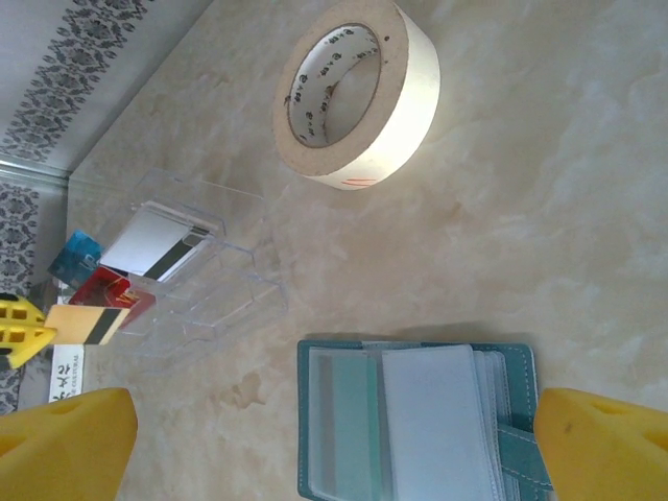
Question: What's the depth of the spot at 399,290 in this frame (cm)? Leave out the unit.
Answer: 25

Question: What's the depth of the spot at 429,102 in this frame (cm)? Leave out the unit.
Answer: 24

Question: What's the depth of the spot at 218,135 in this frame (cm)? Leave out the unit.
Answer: 42

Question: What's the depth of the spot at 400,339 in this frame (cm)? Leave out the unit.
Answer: 25

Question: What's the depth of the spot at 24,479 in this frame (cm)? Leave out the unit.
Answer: 6

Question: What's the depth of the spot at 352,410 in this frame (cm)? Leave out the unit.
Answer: 25

